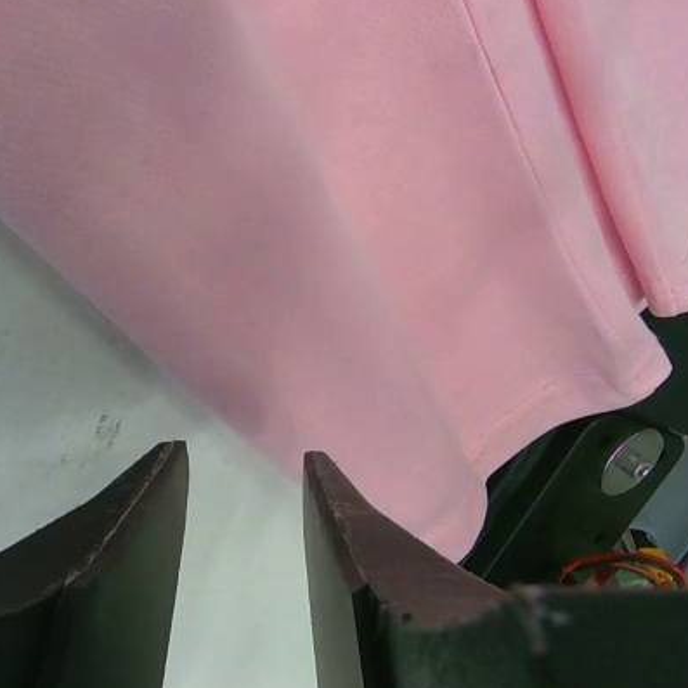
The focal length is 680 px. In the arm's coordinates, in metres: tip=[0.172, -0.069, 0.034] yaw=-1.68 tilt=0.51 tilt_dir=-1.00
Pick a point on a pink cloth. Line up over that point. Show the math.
Pink cloth: pixel (382, 196)
Going straight down, the gripper lands at: (216, 422)
Offset right in the image ≈ 0.045 m
Offset up in the image ≈ 0.046 m
Image right, in the arm's axes = (cos(yaw), sin(yaw)) = (cos(-1.68), sin(-1.68)) = (-0.109, -0.994)
Image up, in the arm's axes = (-sin(yaw), cos(yaw)) = (0.994, -0.109)
Move = offset right * image right + offset up * image up = 0.045 * (-0.109, -0.994) + 0.046 * (0.994, -0.109) = (0.041, -0.050) m
Goal = tip + move = (0.172, -0.069) + (0.041, -0.050) = (0.213, -0.119) m
Distance to move = sqrt(0.041^2 + (-0.050)^2) = 0.065 m
Already lined up (within 0.02 m)? 0.065 >= 0.02, so no
